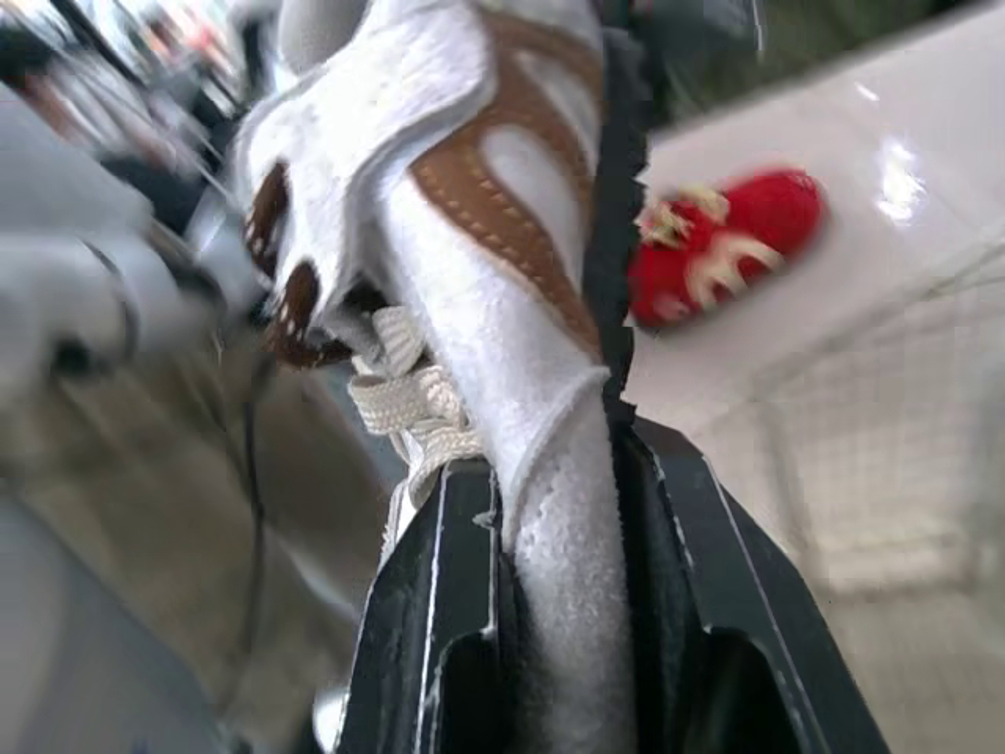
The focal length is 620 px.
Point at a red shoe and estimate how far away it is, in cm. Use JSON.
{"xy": [710, 242], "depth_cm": 38.1}
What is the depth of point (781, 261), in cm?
38.7
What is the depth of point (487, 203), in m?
0.072
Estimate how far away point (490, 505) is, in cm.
6.8
